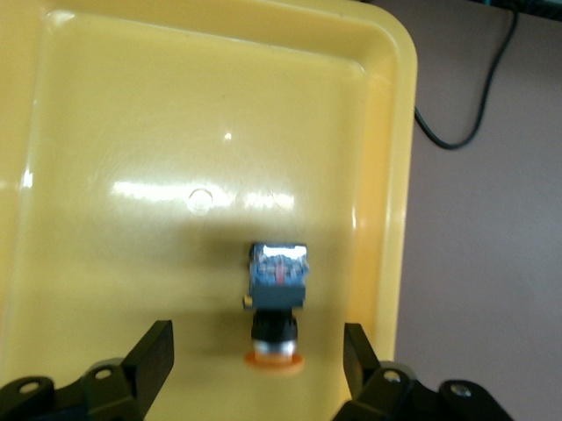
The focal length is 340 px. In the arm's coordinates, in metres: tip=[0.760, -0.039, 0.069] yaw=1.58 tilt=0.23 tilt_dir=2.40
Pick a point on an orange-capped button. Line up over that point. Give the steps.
Orange-capped button: pixel (278, 294)
Where the gripper would land: (253, 312)
Error right in the picture ~ 0.015 m
Error up in the picture ~ 0.012 m
Picture right, in the arm's axes = (cos(yaw), sin(yaw)) = (cos(1.58), sin(1.58)) = (-0.009, 1.000)
Picture up, in the arm's axes = (-sin(yaw), cos(yaw)) = (-1.000, -0.009)
Move = error right * picture right + error up * picture up = 0.015 * (-0.009, 1.000) + 0.012 * (-1.000, -0.009) = (-0.012, 0.015) m
New position = tip + move = (0.760, -0.039) + (-0.012, 0.015) = (0.748, -0.024) m
Distance to move = sqrt((-0.012)**2 + 0.015**2) = 0.019 m
Lined up before moving (within 0.02 m)? 0.019 < 0.02, so yes
